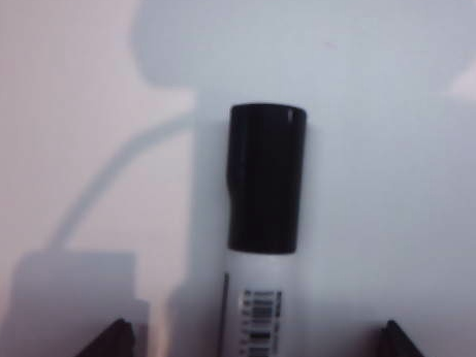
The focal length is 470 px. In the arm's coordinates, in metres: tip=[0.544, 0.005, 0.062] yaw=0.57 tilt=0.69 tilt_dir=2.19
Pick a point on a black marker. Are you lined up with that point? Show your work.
Black marker: at (263, 252)
Going straight down, the gripper lands at: (258, 338)
Gap right in the picture ≈ 0.001 m
Gap up in the picture ≈ 0.017 m
Picture right, in the arm's axes = (cos(yaw), sin(yaw)) = (cos(0.57), sin(0.57)) = (0.842, 0.540)
Picture up, in the arm's axes = (-sin(yaw), cos(yaw)) = (-0.540, 0.842)
Move = gap right × picture right + gap up × picture up = 0.001 × (0.842, 0.540) + 0.017 × (-0.540, 0.842) = (-0.008, 0.015) m
New position = tip + move = (0.544, 0.005) + (-0.008, 0.015) = (0.536, 0.020) m
Distance to move = √((-0.008)² + 0.015²) = 0.017 m
Lined up (within 0.02 m)? 0.017 < 0.02, so yes
